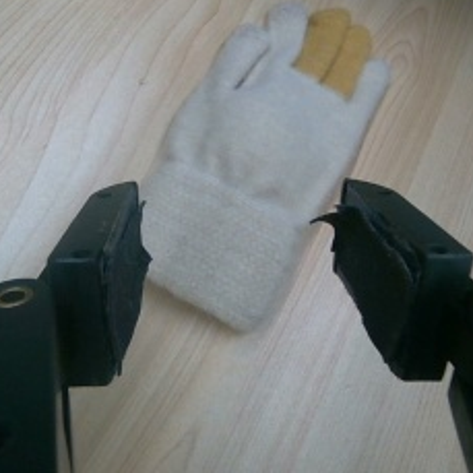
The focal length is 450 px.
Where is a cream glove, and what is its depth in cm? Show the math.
Location: (267, 131)
Opposite edges: (174, 119), (328, 198)
Size in pixels = √((328 − 174)² + (198 − 119)²) = 173 px
Real size ≈ 8.5 cm
Distance from the camera = focal length × real size / size in pixels = 450 × 8.5 / 173 = 22.1 cm
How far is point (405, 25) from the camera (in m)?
0.292
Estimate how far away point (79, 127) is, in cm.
22.3
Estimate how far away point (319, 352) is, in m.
0.201
